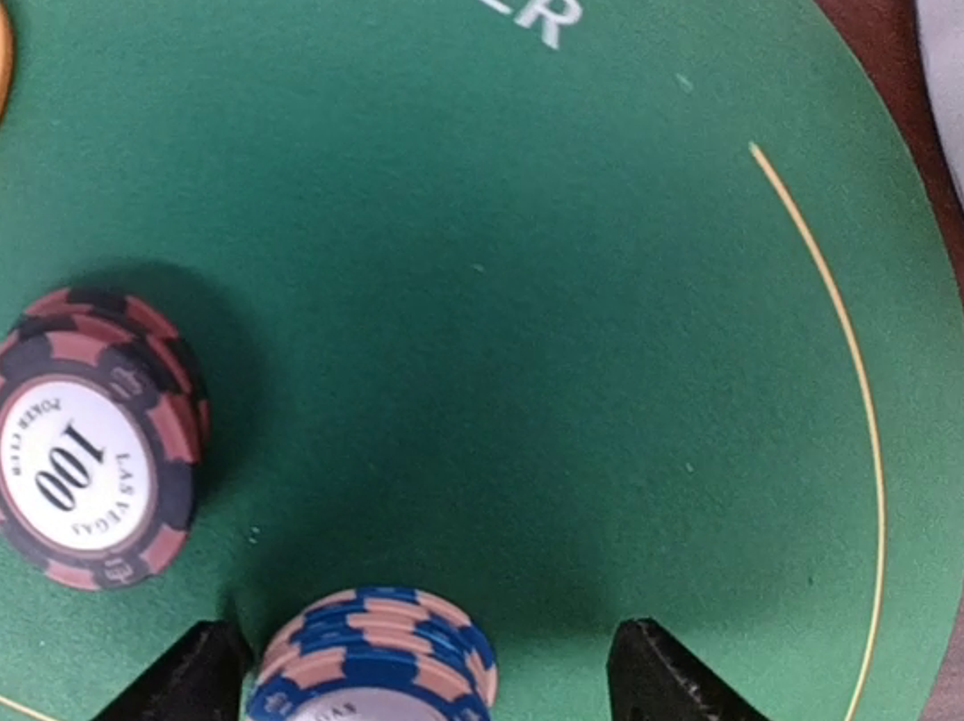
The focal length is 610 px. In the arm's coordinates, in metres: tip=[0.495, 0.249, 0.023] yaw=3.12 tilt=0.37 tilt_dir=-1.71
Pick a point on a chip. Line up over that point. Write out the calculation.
Chip: pixel (79, 453)
Going straight down, the gripper lands at: (424, 661)
Error right in the picture ≈ -0.050 m
Error up in the picture ≈ 0.040 m
Picture right, in the arm's axes = (cos(yaw), sin(yaw)) = (cos(3.12), sin(3.12)) = (-1.000, 0.022)
Picture up, in the arm's axes = (-sin(yaw), cos(yaw)) = (-0.022, -1.000)
Move = error right * picture right + error up * picture up = -0.050 * (-1.000, 0.022) + 0.040 * (-0.022, -1.000) = (0.049, -0.041) m
Target = tip + move = (0.495, 0.249) + (0.049, -0.041) = (0.544, 0.208) m
Distance to move = sqrt(0.049^2 + (-0.041)^2) = 0.064 m
Already lined up (within 0.02 m)? 0.064 >= 0.02, so no
